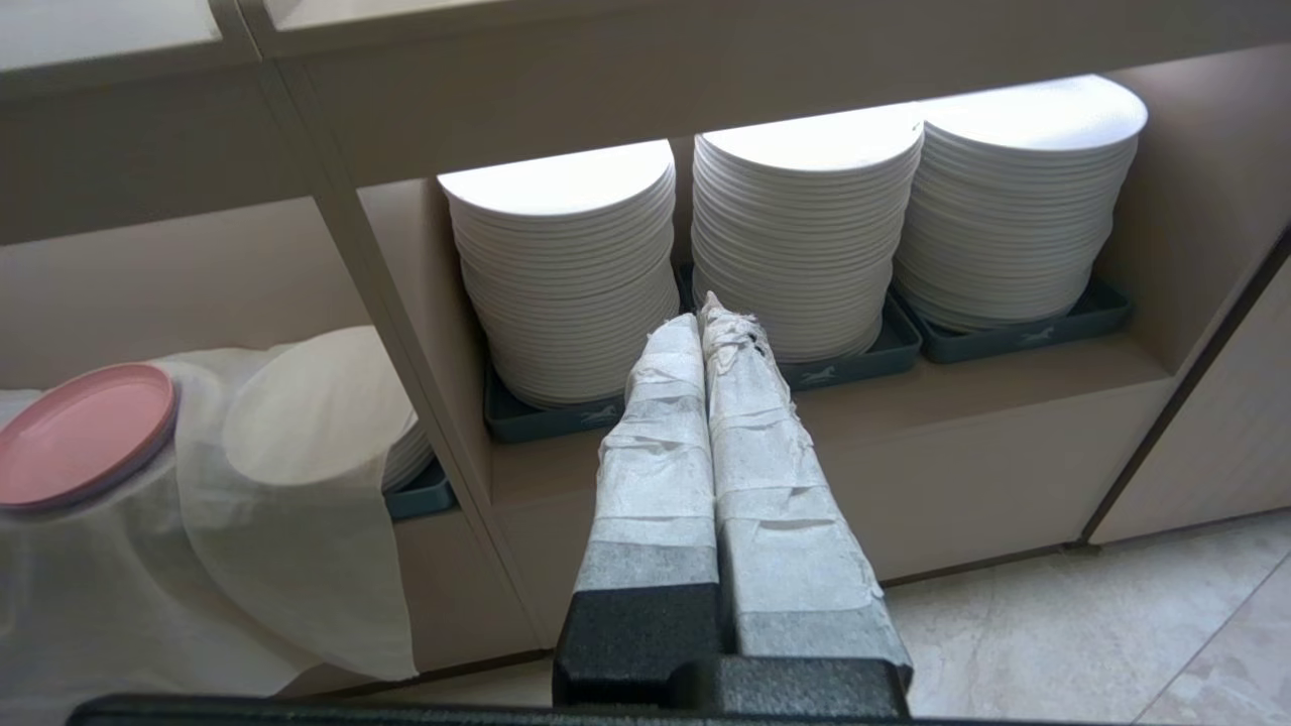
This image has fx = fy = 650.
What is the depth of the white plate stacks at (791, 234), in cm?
71.2
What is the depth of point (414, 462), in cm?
70.3
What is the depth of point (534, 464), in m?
0.751
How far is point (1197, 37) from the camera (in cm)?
46.0
